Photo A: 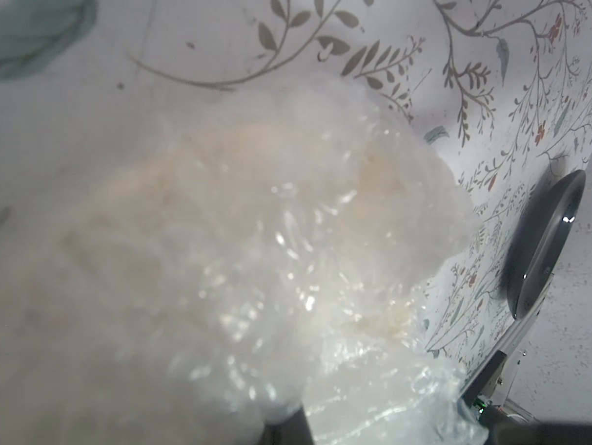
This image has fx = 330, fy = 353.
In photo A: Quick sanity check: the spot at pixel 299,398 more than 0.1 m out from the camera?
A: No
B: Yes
A
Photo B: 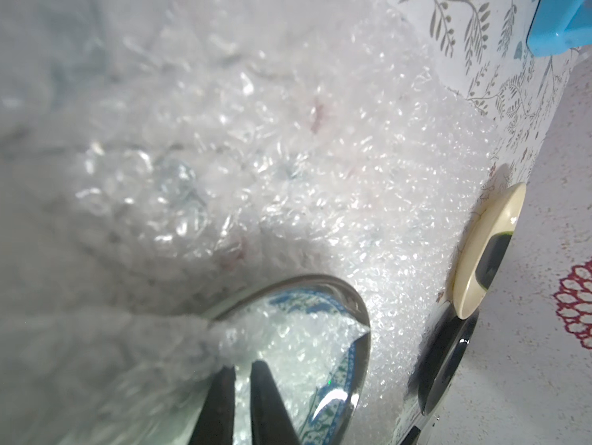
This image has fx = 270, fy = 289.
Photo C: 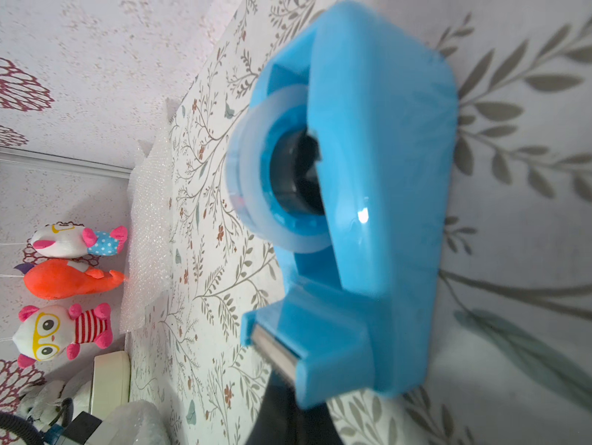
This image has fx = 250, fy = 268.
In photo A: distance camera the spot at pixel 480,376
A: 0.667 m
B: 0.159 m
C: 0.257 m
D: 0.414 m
D
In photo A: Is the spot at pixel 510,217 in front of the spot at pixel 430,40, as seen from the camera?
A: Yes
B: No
B
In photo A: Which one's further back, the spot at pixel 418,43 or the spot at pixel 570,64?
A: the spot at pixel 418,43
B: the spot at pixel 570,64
B
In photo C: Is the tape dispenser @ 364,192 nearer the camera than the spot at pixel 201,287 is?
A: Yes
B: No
A
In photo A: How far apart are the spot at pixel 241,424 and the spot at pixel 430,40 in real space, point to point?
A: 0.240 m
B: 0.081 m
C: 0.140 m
C
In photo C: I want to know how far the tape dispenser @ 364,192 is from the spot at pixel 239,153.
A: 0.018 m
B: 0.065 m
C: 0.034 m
C
